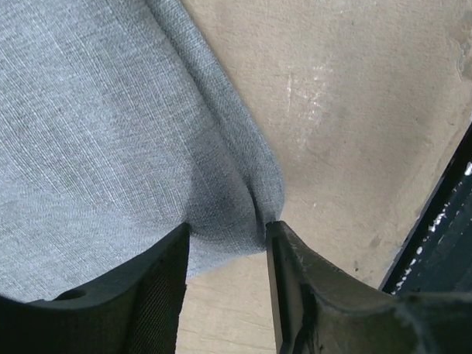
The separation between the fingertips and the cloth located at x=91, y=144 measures 2.7 inches.
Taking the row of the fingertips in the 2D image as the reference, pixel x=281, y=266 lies below it.
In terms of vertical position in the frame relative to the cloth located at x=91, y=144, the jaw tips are further down.
